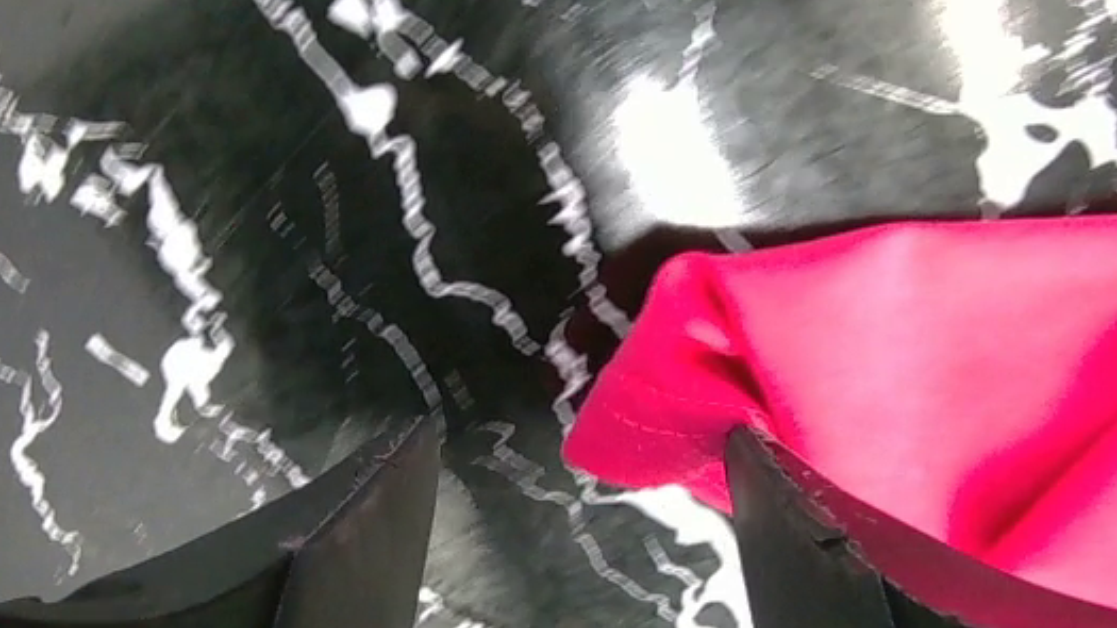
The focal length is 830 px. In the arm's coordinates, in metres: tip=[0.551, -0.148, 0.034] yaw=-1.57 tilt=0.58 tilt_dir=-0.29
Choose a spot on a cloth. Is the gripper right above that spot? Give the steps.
Cloth: pixel (1041, 392)
Going straight down, the gripper lands at: (567, 410)
Gap right in the image: about 0.095 m
Gap up in the image: about 0.004 m
Image right, in the arm's axes = (cos(yaw), sin(yaw)) = (cos(-1.57), sin(-1.57)) = (0.001, -1.000)
Image up, in the arm's axes = (-sin(yaw), cos(yaw)) = (1.000, 0.001)
Move = gap right * image right + gap up * image up = 0.095 * (0.001, -1.000) + 0.004 * (1.000, 0.001) = (0.004, -0.095) m
Goal = tip + move = (0.551, -0.148) + (0.004, -0.095) = (0.555, -0.243) m
Length of the move = sqrt(0.004^2 + (-0.095)^2) = 0.095 m
Lined up (within 0.02 m)? 0.095 >= 0.02, so no
